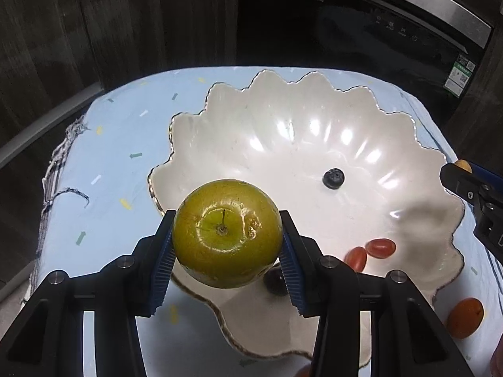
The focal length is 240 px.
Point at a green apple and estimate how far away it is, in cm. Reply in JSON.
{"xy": [228, 225], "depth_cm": 8.7}
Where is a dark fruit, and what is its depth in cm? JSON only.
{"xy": [333, 178], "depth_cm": 22.5}
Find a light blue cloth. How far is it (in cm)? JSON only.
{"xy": [190, 362], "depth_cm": 13.3}
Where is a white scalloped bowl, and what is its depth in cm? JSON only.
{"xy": [274, 134], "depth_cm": 26.4}
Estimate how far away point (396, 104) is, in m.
0.324
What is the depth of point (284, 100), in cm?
26.3
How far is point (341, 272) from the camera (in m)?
0.066
